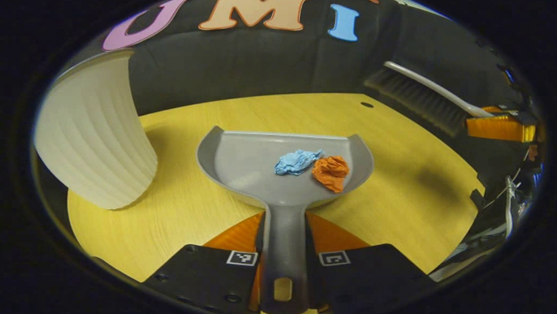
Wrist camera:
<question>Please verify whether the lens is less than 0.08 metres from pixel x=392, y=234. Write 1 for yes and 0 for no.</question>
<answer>0</answer>
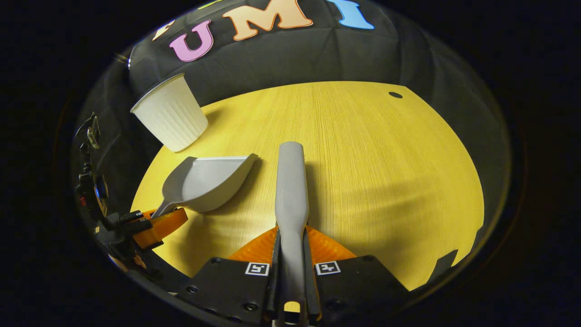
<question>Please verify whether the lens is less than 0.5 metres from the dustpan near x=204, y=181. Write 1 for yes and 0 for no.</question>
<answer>1</answer>
